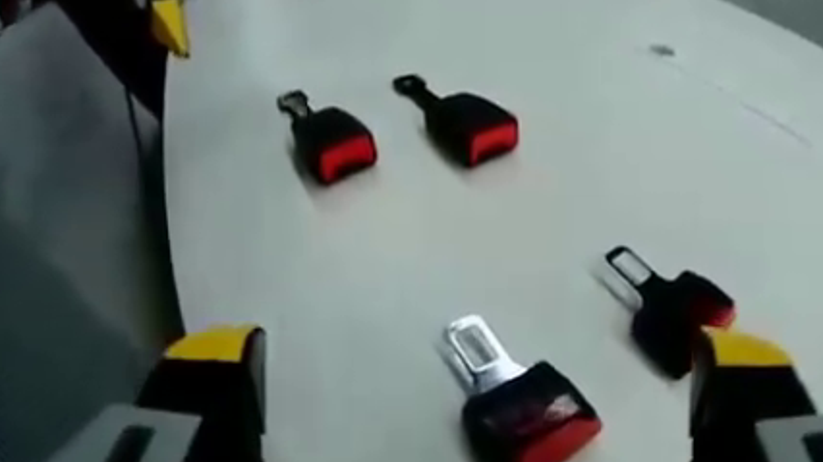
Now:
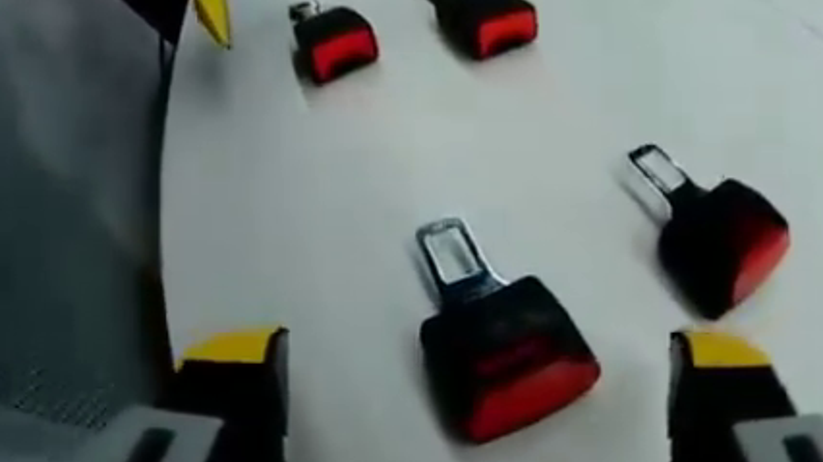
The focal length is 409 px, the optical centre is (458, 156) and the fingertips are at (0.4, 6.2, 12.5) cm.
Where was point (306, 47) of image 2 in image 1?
[310, 149]
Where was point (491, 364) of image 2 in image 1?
[526, 429]
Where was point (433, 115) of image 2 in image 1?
[434, 221]
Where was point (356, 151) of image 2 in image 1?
[371, 255]
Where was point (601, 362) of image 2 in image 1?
[602, 419]
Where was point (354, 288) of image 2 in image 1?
[392, 378]
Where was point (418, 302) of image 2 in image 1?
[451, 389]
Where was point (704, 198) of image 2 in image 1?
[667, 288]
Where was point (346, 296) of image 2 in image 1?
[387, 385]
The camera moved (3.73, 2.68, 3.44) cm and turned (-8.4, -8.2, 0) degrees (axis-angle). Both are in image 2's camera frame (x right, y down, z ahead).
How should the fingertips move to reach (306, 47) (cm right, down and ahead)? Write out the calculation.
In image 1: (310, 149)
Lens distortion: too large to triangulate
Depth by eye ≈ 24.8 cm
Right of the camera ≈ -10.0 cm
Down from the camera ≈ -7.2 cm
Offset = (right, down, depth) − fingertips = (-10.0, -7.2, 24.8) − (0.4, 6.2, 12.5) = (-10.4, -13.4, 12.3) cm
Between the fingers? no
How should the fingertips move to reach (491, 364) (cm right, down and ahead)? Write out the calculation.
In image 1: (526, 429)
Lens distortion: too large to triangulate
Depth by eye ≈ 10.8 cm
Right of the camera ≈ 1.0 cm
Down from the camera ≈ 6.0 cm
Offset = (right, down, depth) − fingertips = (1.0, 6.0, 10.8) − (0.4, 6.2, 12.5) = (0.6, -0.2, -1.7) cm
Between the fingers? yes
